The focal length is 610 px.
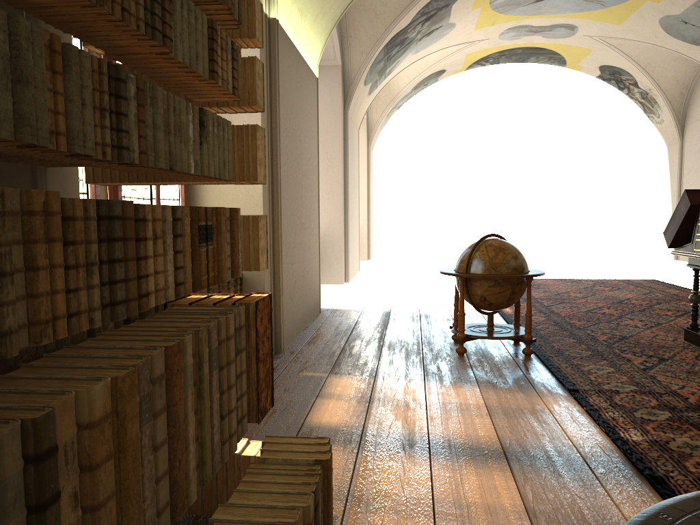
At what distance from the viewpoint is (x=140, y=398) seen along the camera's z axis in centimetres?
167

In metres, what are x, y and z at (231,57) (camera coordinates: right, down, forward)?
(-0.48, -0.89, 2.47)

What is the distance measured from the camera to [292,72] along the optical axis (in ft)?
26.4

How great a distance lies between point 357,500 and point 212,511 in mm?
840

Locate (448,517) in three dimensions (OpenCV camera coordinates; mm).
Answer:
(547, 1352, 3379)

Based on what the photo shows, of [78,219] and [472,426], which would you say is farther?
[472,426]

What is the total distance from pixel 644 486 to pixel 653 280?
1271cm

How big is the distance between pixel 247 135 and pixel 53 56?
143cm

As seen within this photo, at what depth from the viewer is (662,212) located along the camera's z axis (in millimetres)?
23011

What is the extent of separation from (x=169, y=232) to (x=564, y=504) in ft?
9.34

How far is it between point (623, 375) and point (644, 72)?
58.1ft

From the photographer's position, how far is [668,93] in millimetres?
20867

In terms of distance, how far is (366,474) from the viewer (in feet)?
12.9

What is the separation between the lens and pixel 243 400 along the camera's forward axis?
270 centimetres

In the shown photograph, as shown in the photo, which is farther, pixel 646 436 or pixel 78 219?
pixel 646 436

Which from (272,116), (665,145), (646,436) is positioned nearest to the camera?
(646,436)

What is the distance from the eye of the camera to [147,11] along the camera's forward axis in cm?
169

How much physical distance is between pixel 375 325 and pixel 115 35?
25.7ft

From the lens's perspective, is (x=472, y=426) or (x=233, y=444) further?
(x=472, y=426)

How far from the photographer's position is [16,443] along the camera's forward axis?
1.18m

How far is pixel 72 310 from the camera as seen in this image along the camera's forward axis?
1343 mm

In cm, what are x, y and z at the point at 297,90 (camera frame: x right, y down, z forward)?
(-73, -255, 840)

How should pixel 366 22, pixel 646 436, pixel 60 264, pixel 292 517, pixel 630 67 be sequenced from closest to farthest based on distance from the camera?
pixel 60 264 < pixel 292 517 < pixel 646 436 < pixel 366 22 < pixel 630 67
